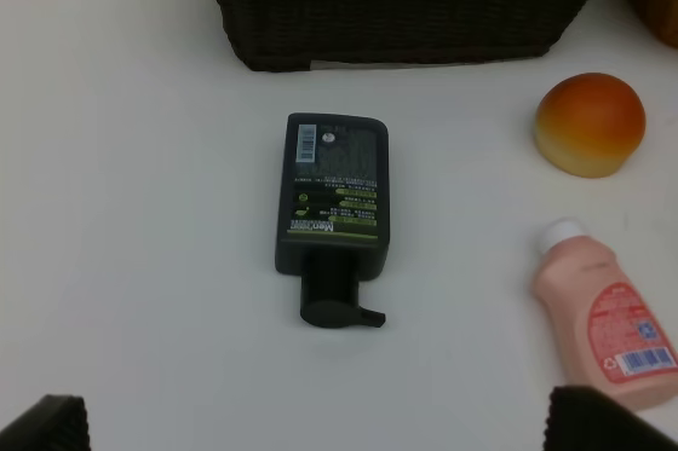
6 inches forward along the gripper axis — would that still leave it short of the small pink bottle at pixel column 609, row 321?
A) No B) Yes
B
how much do we shift the wrist sideways to center the fingers on the dark green pump bottle at pixel column 333, row 202
Right 0.8 inches
Quick one: lateral offset from the jaws to the small pink bottle at pixel column 609, row 321?
A) right 6.3 inches B) left 6.3 inches
A
Tell me whether the jaws would still fall short of the dark green pump bottle at pixel column 333, row 202 once pushed 6 inches along their axis.
A) No B) Yes
B
